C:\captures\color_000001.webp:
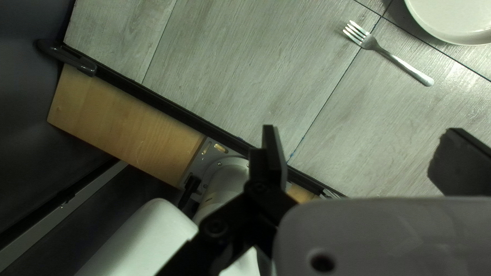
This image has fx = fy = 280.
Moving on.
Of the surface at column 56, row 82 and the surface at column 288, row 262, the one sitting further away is the surface at column 56, row 82.
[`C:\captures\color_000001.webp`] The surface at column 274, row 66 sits 48.0 cm from the camera.
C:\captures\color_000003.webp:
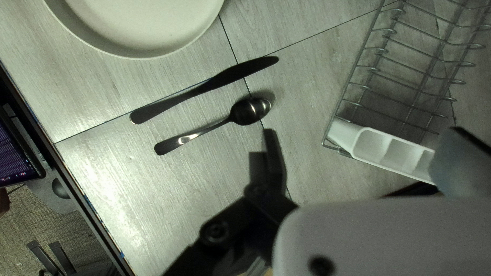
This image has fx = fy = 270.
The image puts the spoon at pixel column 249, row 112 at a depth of 41.3 cm.
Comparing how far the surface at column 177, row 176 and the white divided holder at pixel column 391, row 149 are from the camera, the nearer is the white divided holder at pixel column 391, row 149.
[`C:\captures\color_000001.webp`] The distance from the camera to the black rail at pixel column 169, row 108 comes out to 50.4 cm.
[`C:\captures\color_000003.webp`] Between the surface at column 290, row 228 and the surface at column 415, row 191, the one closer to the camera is the surface at column 290, row 228.
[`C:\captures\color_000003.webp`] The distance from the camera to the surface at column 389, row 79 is 43.7 cm.
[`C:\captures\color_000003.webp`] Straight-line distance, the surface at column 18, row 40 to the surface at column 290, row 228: 46.2 cm.
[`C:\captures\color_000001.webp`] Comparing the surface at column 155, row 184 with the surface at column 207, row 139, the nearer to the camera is the surface at column 207, row 139.
